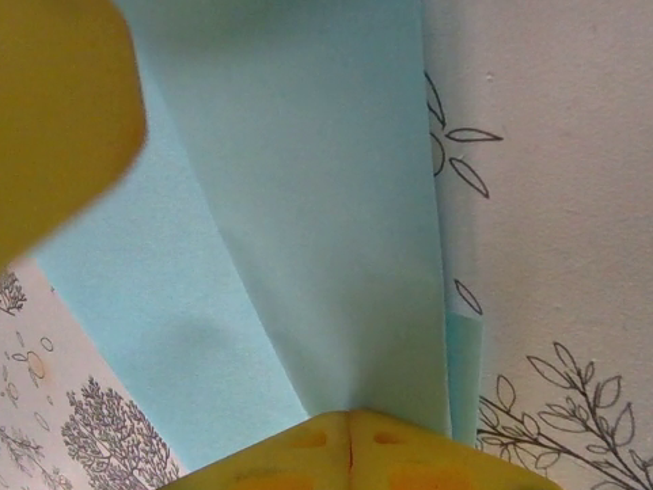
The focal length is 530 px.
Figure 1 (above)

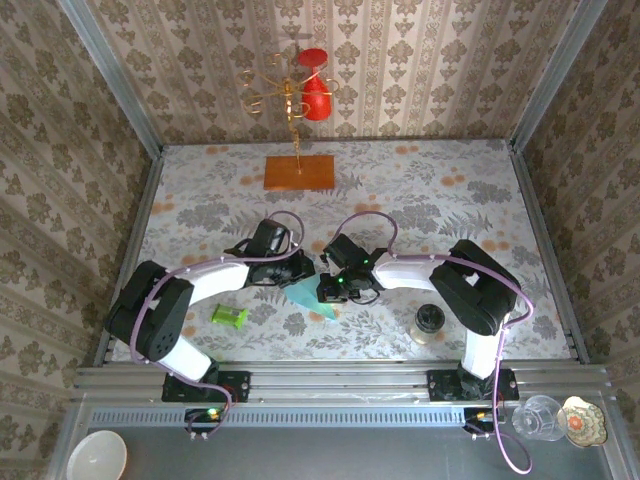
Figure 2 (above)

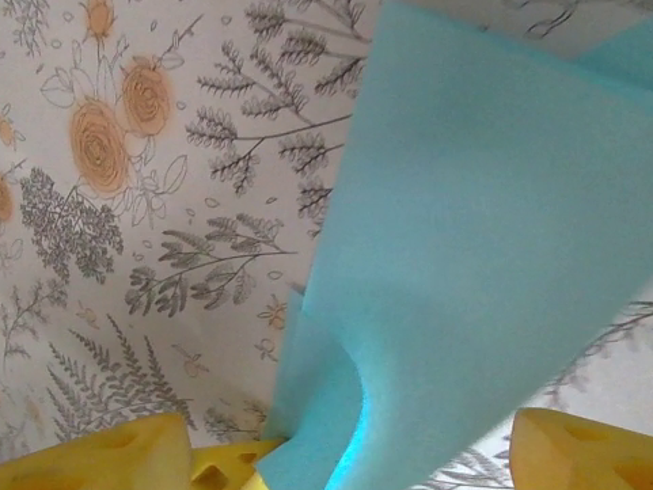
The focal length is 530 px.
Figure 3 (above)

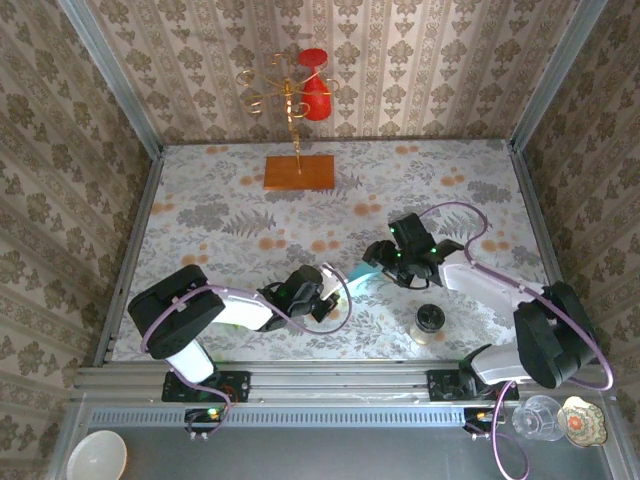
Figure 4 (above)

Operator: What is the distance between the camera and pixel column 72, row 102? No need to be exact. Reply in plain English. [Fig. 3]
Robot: 23 centimeters or so.
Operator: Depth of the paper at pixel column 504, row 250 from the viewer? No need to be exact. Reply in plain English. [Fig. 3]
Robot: Its depth is about 14 centimeters.
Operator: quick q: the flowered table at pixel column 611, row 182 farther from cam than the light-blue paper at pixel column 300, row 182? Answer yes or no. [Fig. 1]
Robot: No
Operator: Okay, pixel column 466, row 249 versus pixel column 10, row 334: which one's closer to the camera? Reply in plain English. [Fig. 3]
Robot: Pixel column 466, row 249.
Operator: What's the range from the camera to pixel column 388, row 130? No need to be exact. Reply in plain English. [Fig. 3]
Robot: It's roughly 15 centimeters from the lens.
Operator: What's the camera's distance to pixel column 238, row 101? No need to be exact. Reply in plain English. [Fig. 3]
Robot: The camera is 18 centimeters from pixel column 238, row 101.
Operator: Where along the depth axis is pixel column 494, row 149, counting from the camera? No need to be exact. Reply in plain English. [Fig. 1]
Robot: Around 7 centimeters.
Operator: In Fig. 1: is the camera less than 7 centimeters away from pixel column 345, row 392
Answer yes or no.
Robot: No
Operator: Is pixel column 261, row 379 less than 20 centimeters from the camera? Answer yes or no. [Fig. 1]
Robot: Yes
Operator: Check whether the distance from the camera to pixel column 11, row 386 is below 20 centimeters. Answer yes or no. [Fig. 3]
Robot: No
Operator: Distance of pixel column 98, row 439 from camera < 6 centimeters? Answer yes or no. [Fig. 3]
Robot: No
